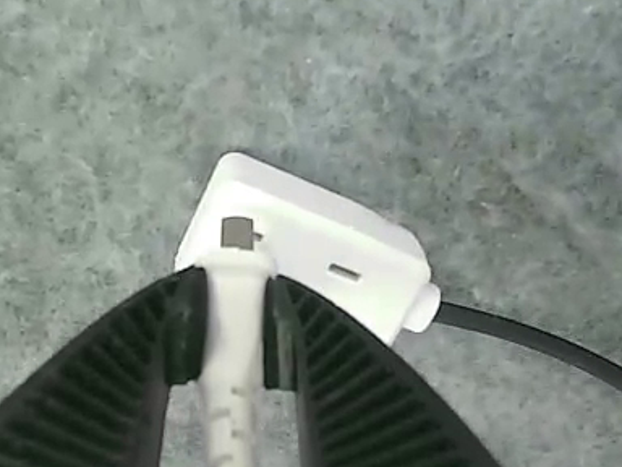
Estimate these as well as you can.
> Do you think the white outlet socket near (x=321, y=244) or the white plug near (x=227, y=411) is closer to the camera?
Comparing the white outlet socket near (x=321, y=244) and the white plug near (x=227, y=411), the smaller distance from the camera belongs to the white plug.
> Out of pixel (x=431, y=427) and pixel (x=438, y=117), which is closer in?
Depth-wise, of pixel (x=431, y=427) and pixel (x=438, y=117), the nearer is pixel (x=431, y=427).
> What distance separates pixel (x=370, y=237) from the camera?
The depth of pixel (x=370, y=237) is 15 cm.
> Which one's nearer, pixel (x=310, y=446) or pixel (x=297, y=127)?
Between pixel (x=310, y=446) and pixel (x=297, y=127), the one more in the foreground is pixel (x=310, y=446).
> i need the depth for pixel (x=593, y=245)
In this image, the depth of pixel (x=593, y=245) is roughly 17 cm.
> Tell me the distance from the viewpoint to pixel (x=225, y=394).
Measured from the camera, pixel (x=225, y=394) is 12 cm away.
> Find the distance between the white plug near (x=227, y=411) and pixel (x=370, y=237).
A straight line from the white plug near (x=227, y=411) to pixel (x=370, y=237) would be 5 cm long.
